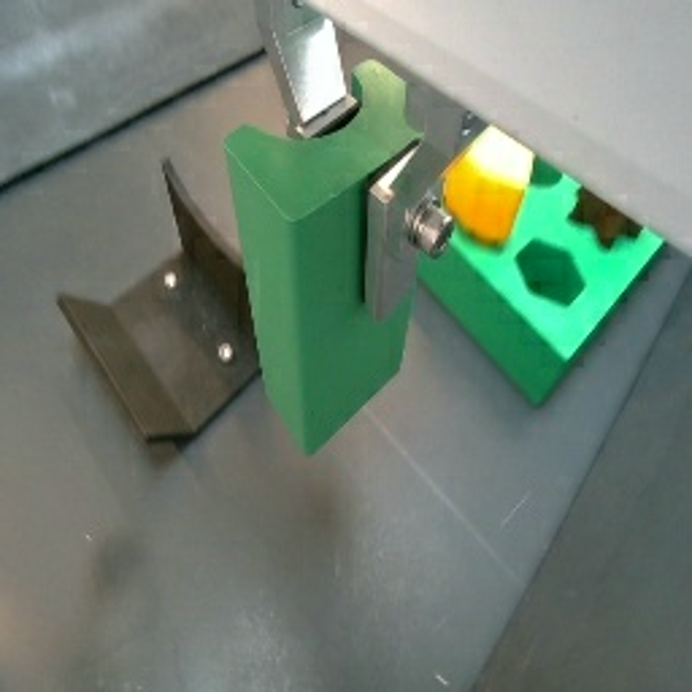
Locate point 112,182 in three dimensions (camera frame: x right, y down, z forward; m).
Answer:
(-0.222, -0.121, 0.412)

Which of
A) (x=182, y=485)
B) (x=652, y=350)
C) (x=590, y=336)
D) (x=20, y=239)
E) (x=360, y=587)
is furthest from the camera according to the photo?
(x=20, y=239)

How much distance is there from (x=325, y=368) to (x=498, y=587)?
0.18m

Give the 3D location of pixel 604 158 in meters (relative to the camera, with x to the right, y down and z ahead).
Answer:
(0.040, -0.021, 0.063)

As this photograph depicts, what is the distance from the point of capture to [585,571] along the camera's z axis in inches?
9.51

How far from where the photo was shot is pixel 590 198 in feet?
1.07

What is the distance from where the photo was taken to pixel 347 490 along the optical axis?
0.934ft

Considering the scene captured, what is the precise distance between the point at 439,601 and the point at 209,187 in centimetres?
34.0

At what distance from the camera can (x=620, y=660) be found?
20.0 cm

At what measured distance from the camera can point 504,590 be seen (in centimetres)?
26.1

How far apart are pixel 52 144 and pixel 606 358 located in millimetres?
534

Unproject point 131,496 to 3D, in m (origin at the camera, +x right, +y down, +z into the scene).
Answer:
(-0.136, 0.074, 0.276)

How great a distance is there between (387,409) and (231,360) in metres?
0.12

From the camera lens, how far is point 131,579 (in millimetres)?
253

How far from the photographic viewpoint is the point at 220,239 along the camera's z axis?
306 mm

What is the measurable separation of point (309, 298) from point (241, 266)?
165 millimetres

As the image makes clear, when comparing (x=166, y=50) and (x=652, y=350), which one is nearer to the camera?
(x=652, y=350)

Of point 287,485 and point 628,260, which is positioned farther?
point 628,260

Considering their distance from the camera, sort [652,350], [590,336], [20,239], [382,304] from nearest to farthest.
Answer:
[382,304]
[590,336]
[652,350]
[20,239]

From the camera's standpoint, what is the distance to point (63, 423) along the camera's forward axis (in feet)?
0.97

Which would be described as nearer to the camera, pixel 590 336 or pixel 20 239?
pixel 590 336

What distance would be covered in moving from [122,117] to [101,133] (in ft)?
0.09

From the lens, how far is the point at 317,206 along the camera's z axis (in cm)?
11.9
